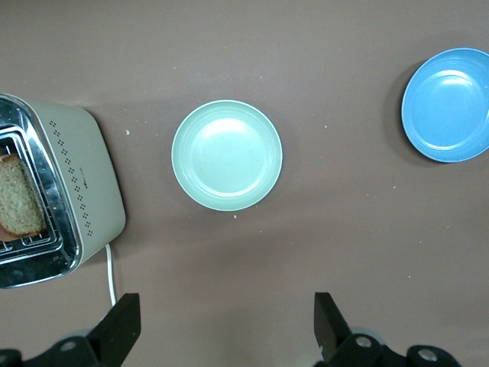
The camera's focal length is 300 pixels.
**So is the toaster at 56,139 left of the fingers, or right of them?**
left

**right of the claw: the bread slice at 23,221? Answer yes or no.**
no

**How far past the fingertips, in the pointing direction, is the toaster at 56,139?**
23.9 cm

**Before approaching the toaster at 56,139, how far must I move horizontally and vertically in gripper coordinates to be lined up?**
left: 24.5 cm, up: 10.5 cm

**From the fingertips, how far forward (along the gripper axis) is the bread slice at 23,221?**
20.7 cm

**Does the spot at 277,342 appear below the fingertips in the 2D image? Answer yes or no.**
yes

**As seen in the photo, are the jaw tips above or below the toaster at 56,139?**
below

